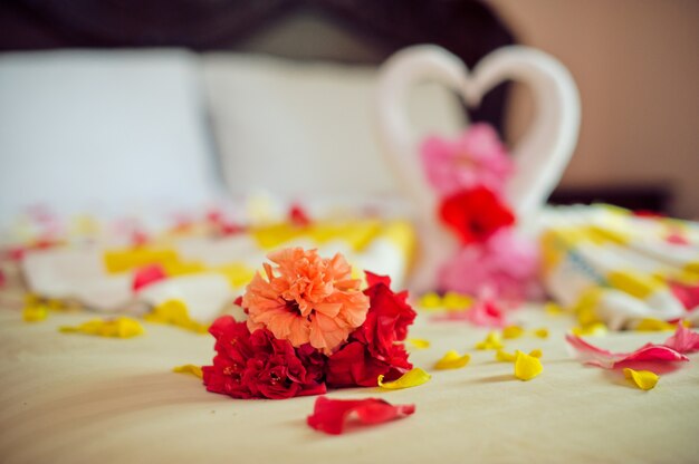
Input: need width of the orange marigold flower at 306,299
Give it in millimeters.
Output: Somewhere near 68 millimeters.
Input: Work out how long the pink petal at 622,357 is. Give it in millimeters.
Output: It's about 71 millimeters long.
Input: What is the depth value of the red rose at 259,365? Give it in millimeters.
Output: The red rose at 259,365 sits about 608 millimeters away.
